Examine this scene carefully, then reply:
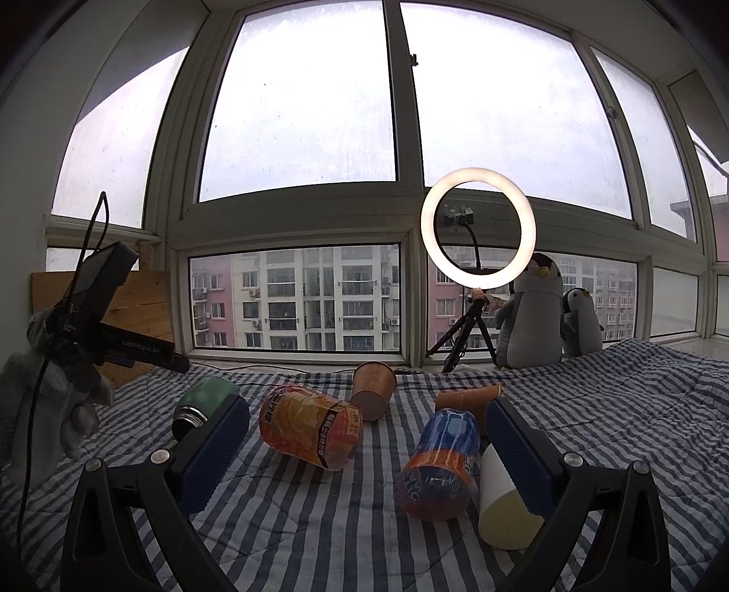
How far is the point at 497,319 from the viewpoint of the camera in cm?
65.1

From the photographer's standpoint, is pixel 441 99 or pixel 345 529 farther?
pixel 441 99

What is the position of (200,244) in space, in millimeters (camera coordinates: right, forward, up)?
(-478, 701, 207)

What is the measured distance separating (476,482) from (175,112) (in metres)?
1.209

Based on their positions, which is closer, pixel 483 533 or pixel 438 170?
pixel 483 533

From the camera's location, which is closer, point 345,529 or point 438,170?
point 345,529

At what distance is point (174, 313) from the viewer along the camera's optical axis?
726mm

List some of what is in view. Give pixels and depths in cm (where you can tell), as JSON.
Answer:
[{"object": "ring light", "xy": [478, 227]}, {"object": "blue-and-orange bottle", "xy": [439, 469], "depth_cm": 19.3}]

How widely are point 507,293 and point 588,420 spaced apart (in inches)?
16.67

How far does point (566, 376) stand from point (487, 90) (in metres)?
0.880

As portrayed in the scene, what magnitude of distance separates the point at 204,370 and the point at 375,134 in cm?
76.0

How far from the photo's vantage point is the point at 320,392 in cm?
51.7

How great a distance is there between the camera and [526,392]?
1.501ft

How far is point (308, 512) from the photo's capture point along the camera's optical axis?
0.212m

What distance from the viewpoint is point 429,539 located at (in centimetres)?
17.4

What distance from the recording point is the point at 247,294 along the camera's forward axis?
2.553 feet

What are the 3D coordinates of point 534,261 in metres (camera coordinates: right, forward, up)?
(0.426, 0.607, 0.138)

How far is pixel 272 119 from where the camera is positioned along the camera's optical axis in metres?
0.666
